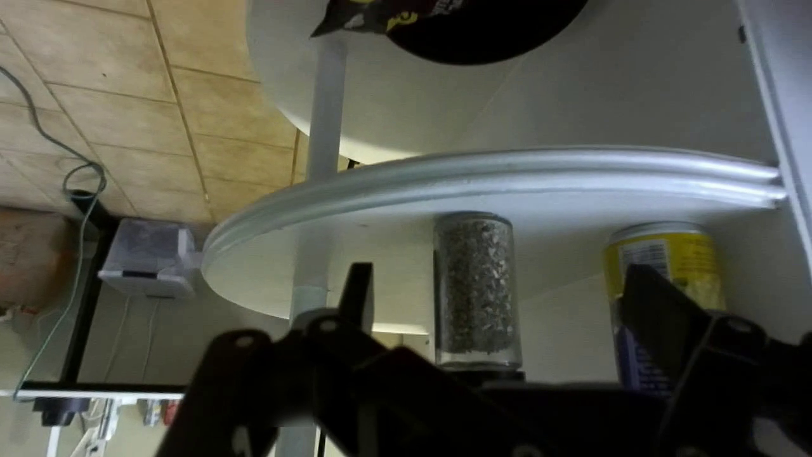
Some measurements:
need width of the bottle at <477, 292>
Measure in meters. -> I'd say 0.041m.
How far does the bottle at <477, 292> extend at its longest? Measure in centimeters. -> 8.1cm.
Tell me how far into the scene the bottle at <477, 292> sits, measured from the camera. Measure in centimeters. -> Roughly 22.8cm from the viewpoint.
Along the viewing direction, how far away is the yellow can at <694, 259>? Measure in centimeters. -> Roughly 24.2cm from the viewpoint.
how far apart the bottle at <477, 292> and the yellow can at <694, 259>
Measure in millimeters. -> ~117mm
